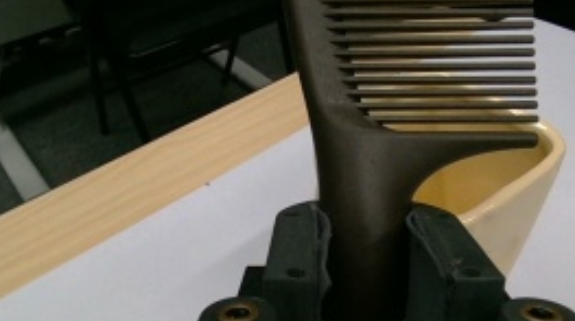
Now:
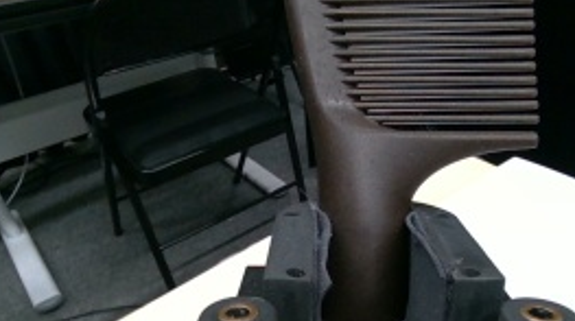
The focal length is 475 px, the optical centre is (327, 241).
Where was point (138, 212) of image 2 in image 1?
[129, 106]
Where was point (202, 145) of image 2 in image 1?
[191, 29]
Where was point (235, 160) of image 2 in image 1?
[222, 59]
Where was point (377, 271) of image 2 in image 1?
moved
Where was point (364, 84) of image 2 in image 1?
moved
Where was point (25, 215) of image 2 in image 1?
[5, 113]
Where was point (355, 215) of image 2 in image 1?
moved
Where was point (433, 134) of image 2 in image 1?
moved
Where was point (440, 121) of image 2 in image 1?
moved
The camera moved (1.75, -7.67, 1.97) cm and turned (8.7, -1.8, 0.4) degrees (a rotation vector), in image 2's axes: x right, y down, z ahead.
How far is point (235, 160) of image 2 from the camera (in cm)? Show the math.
Match in image 1: (222, 59)
Lens distortion: small
Corrected for the turn = (222, 59) rotated by (-8.7, 1.8, -0.4) degrees = (241, 139)
Parallax in y = 139 − 160 = -21 px
Pixels from centre = 139 − 241 = -102 px
Depth = (focal length × move down − pixels from centre × move ahead) ÷ parallax = (475 × (-7.67) − (-102) × 1.97) ÷ (-21) = (-3643.25 − (-200.94)) ÷ (-21) = -3442.31 ÷ (-21) = 163.9 cm
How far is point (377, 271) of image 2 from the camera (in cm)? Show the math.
Match in image 1: it moved, so can't triangulate
Estimated depth ≈ 10.1 cm
